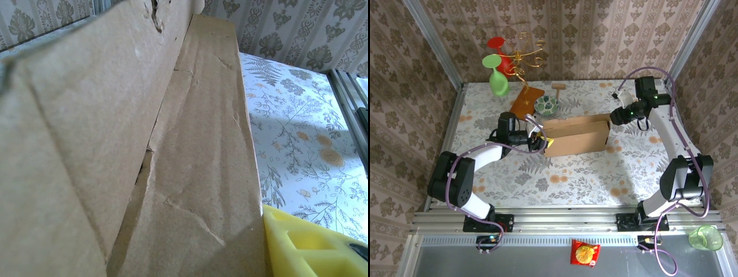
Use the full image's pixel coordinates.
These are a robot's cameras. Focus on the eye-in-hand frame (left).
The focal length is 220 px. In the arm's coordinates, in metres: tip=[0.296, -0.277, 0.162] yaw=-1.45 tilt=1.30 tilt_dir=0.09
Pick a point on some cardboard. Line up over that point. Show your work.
Cardboard: at (190, 173)
Spot straight below the gripper: (190, 220)
Gap right in the picture ≈ -0.003 m
Gap up in the picture ≈ 0.006 m
Picture right, in the arm's axes = (cos(yaw), sin(yaw)) = (cos(-1.45), sin(-1.45)) = (0.121, -0.993)
Picture up, in the arm's axes = (-sin(yaw), cos(yaw)) = (0.993, 0.121)
Move = gap right · picture right + gap up · picture up = -0.003 · (0.121, -0.993) + 0.006 · (0.993, 0.121) = (0.006, 0.004) m
Target = tip + move = (0.296, -0.277) + (0.006, 0.004) = (0.302, -0.273) m
Length of the move = √(0.006² + 0.004²) = 0.007 m
Lined up to begin with (within 0.02 m)? 0.007 < 0.02, so yes
